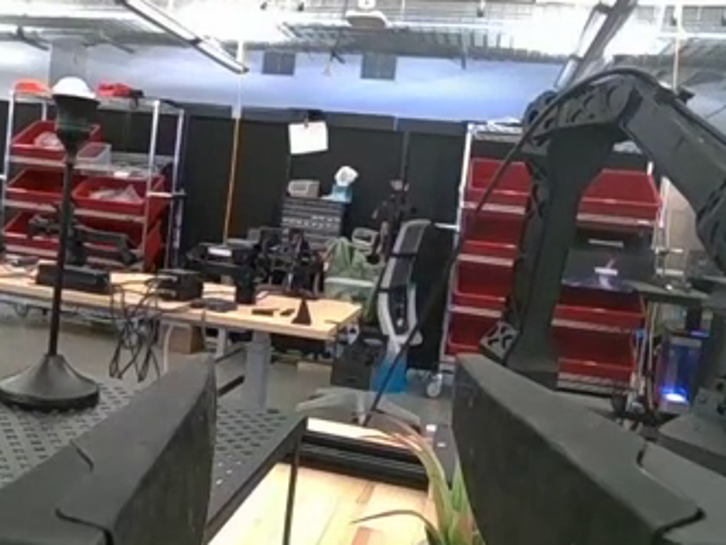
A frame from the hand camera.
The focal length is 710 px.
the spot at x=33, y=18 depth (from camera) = 457.4 centimetres
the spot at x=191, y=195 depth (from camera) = 464.6 centimetres
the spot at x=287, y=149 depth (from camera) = 466.0 centimetres
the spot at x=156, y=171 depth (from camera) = 470.9 centimetres
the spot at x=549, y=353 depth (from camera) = 74.6 centimetres
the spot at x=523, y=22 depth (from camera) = 448.1 centimetres
